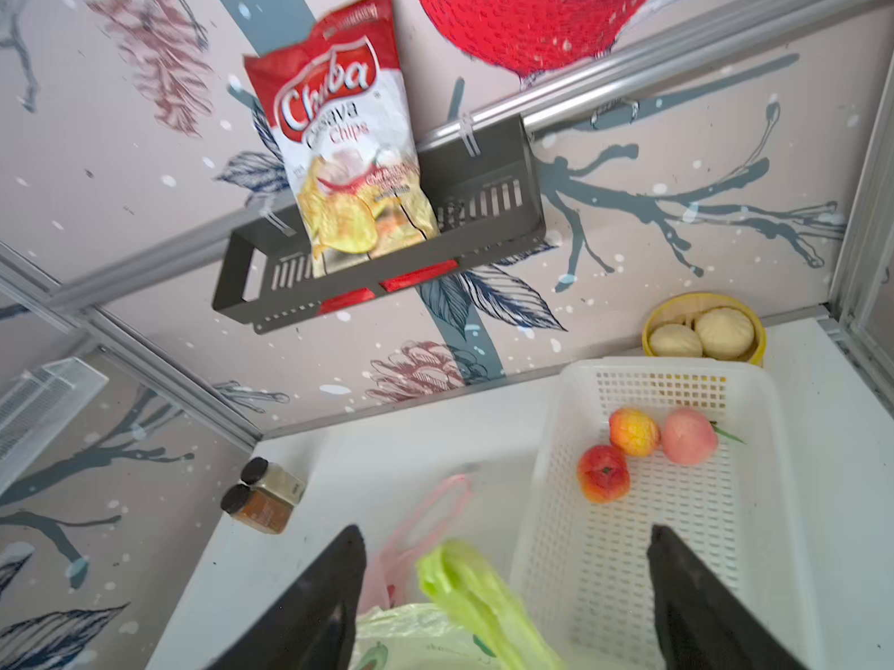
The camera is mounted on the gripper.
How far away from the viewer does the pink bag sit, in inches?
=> 22 inches
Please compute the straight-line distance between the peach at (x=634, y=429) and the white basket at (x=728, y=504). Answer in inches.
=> 5 inches
